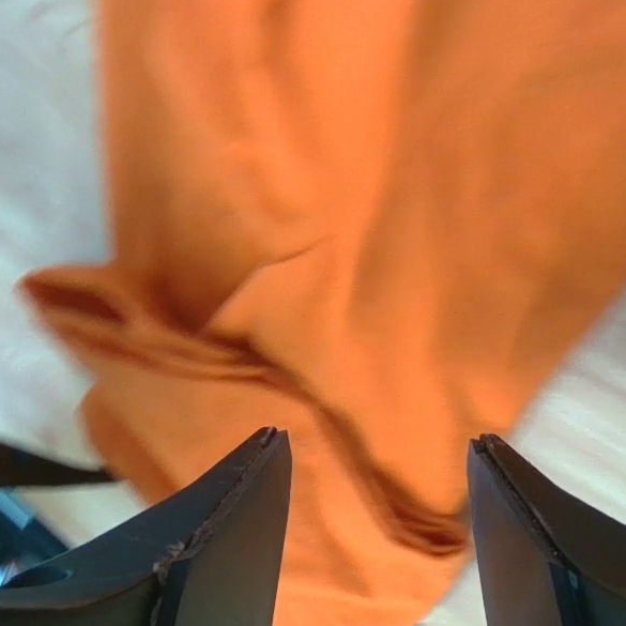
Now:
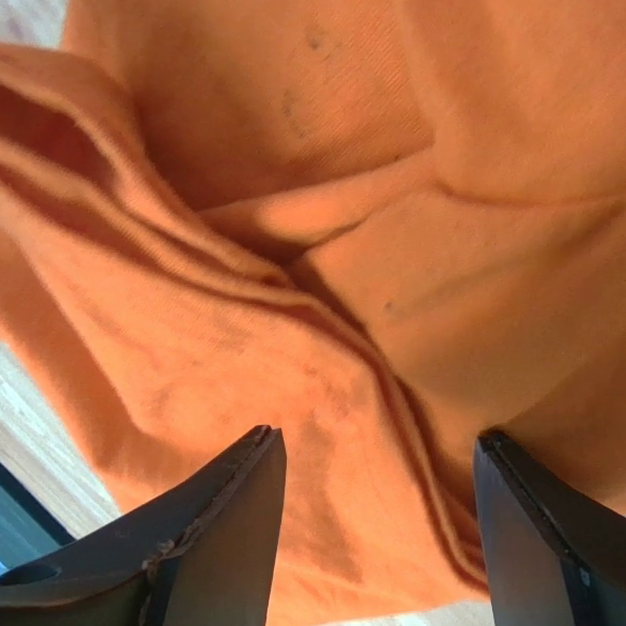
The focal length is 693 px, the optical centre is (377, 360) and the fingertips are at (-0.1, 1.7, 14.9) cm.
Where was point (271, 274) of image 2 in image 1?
[237, 357]
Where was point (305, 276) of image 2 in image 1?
[258, 354]
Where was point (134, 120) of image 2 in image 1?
[148, 290]
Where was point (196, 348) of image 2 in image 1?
[199, 419]
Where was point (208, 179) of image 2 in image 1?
[199, 314]
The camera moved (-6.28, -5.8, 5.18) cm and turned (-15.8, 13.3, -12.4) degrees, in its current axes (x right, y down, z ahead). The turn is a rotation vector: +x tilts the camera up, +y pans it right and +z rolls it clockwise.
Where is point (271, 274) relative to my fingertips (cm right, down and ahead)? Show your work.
In image 1: (237, 357)
Lens distortion: small
Corrected for the turn = (237, 357) rotated by (15.8, -13.3, 12.4) degrees = (74, 99)
Shift in x = 74 − 271 = -197 px
Pixels from centre = 74 − 377 = -303 px
Depth = (focal length × move right − pixels from centre × move ahead) ÷ shift = (693 × (-6.28) − (-303) × 5.18) ÷ (-197) = (-4352.04 − (-1569.54)) ÷ (-197) = -2782.5 ÷ (-197) = 14.1 cm
Right of the camera = (x − centre x) × depth ÷ focal length = (271 − 377) × 14.1 ÷ 693 = -2.2 cm
Down from the camera = (y − centre y) × depth ÷ focal length = (274 − 360) × 14.1 ÷ 693 = -1.7 cm
From the fingertips = (right, down, depth) − fingertips = (-2.2, -1.7, 14.1) − (-0.1, 1.7, 14.9) = (-2.1, -3.4, -0.8) cm
Would closing now pinch that exact spot? no
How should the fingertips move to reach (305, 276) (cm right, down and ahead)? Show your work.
In image 1: (258, 354)
Lens distortion: small
Corrected for the turn = (258, 354) rotated by (15.8, -13.3, 12.4) degrees = (99, 102)
Shift in x = 99 − 305 = -206 px
Pixels from centre = 99 − 377 = -278 px
Depth = (focal length × move right − pixels from centre × move ahead) ÷ shift = (693 × (-6.28) − (-278) × 5.18) ÷ (-206) = (-4352.04 − (-1440.04)) ÷ (-206) = -2912 ÷ (-206) = 14.1 cm
Right of the camera = (x − centre x) × depth ÷ focal length = (305 − 377) × 14.1 ÷ 693 = -1.5 cm
Down from the camera = (y − centre y) × depth ÷ focal length = (276 − 360) × 14.1 ÷ 693 = -1.7 cm
From the fingertips = (right, down, depth) − fingertips = (-1.5, -1.7, 14.1) − (-0.1, 1.7, 14.9) = (-1.4, -3.4, -0.8) cm
Would closing now pinch that exact spot? no
